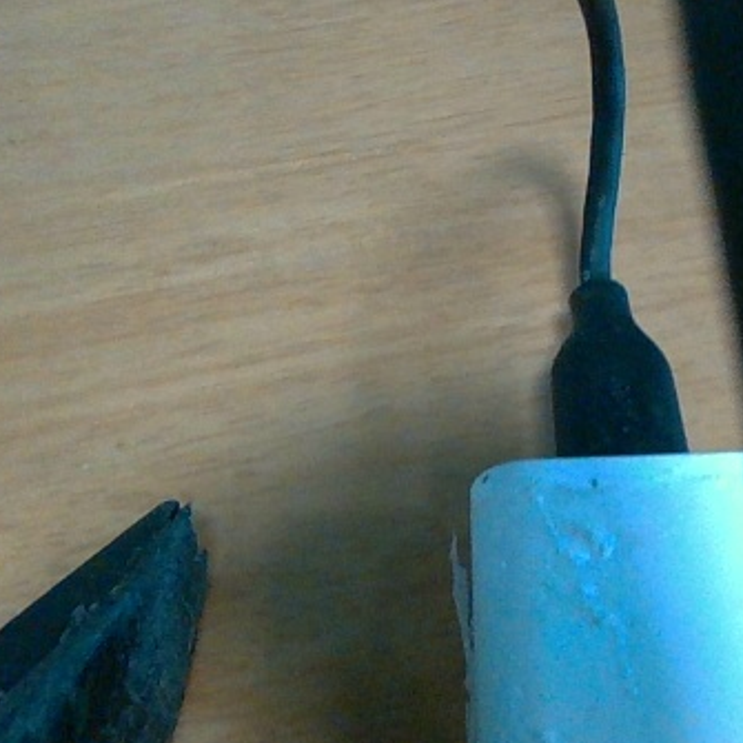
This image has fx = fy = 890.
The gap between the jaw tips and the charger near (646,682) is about 0.024m.
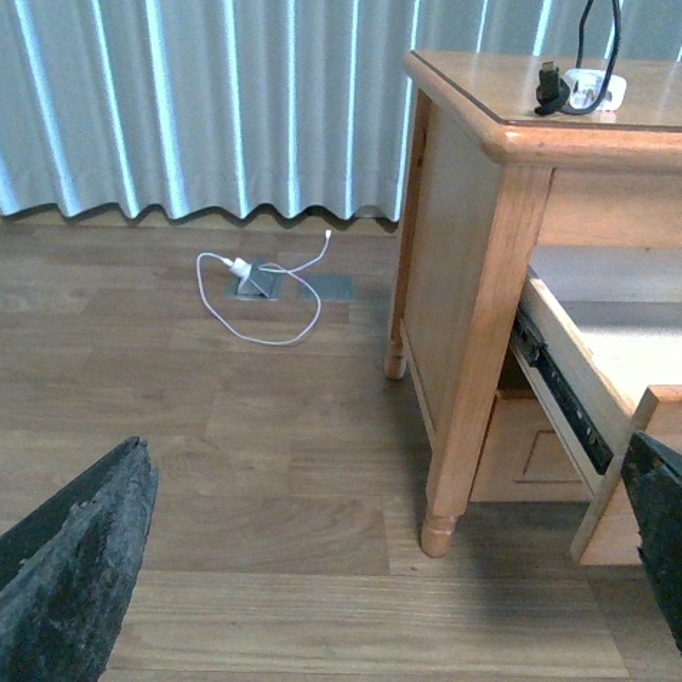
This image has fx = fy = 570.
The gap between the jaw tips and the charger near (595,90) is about 0.427m.
